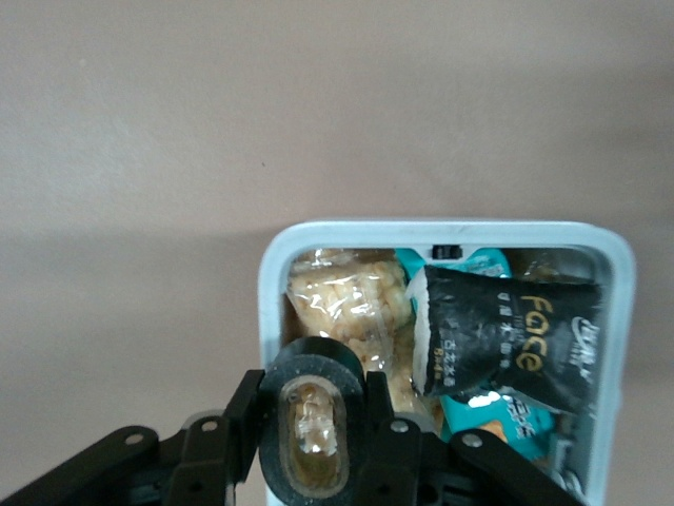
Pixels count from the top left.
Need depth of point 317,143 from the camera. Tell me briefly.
The depth at point 317,143 is 26.3cm.
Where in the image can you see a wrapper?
516,337
